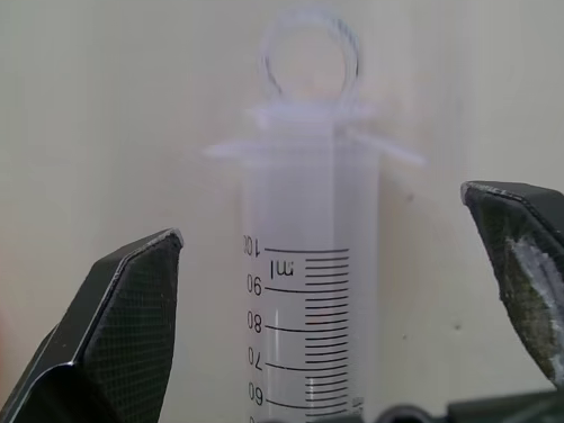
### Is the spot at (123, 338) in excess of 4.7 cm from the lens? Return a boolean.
True

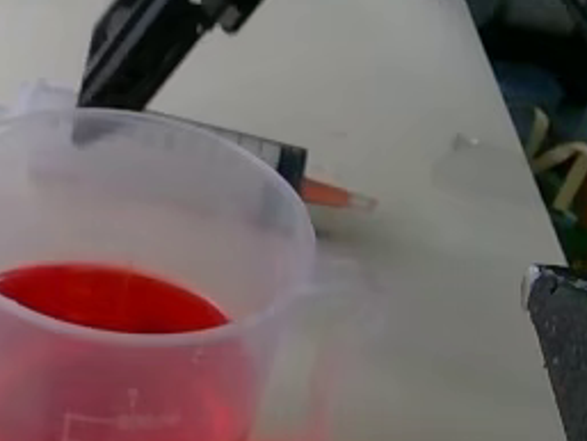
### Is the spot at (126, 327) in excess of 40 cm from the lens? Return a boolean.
False

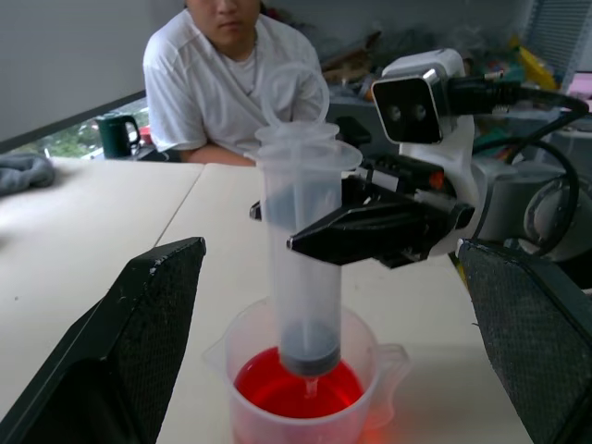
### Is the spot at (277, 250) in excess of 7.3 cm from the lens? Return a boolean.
True

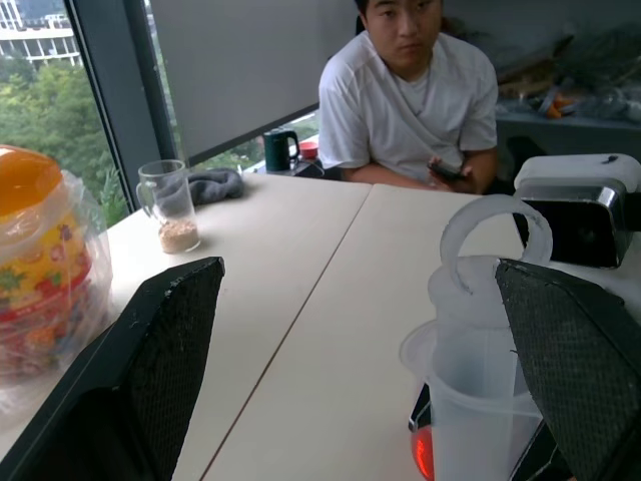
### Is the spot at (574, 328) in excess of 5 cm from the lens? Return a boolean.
True

